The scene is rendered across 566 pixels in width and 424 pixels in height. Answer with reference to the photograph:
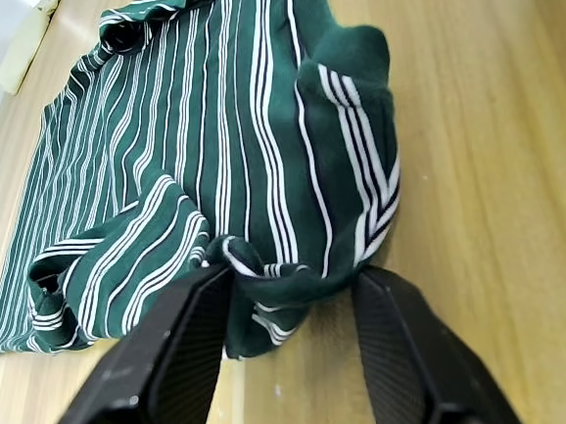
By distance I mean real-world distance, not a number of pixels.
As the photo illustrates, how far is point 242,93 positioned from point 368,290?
13.5 cm

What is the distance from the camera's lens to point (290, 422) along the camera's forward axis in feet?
0.362

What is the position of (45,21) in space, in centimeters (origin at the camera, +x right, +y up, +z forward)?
(-46.8, 37.6, 60.9)

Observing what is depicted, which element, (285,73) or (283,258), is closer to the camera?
(283,258)

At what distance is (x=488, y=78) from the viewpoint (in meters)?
0.112

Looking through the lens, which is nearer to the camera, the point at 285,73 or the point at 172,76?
the point at 285,73

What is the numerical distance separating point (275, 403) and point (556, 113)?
0.475 feet

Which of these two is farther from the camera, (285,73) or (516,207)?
(285,73)

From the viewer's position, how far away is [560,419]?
0.240 ft

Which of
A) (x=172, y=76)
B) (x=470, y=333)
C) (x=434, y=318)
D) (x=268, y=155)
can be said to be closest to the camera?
(x=434, y=318)

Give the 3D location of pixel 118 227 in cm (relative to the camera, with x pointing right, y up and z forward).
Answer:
(-10.1, -1.0, 18.2)

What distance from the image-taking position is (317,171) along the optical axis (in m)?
0.111

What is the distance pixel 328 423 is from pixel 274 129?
119mm

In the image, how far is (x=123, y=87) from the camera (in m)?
0.289

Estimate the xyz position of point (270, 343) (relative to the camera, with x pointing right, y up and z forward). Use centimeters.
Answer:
(-0.5, -5.0, 10.9)

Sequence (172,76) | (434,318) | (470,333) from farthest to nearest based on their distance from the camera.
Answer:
(172,76) > (470,333) > (434,318)

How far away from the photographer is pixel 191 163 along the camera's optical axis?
0.600 feet

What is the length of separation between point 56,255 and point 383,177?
7.49 inches

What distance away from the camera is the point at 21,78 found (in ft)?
1.980

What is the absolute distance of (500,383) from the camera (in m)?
0.082

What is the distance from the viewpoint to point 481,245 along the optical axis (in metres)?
0.096

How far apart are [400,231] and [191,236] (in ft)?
0.303
